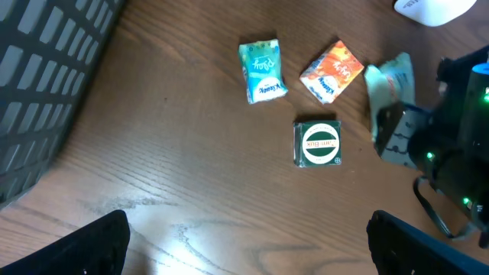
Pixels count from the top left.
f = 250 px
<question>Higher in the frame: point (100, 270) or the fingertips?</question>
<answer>the fingertips</answer>
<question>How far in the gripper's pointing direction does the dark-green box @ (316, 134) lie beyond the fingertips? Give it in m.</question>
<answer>0.238 m</answer>
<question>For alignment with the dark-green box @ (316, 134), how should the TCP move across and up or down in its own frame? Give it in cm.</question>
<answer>9.6 cm to the right and 7.3 cm down</answer>
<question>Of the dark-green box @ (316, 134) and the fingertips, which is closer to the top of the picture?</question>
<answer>the dark-green box @ (316, 134)</answer>
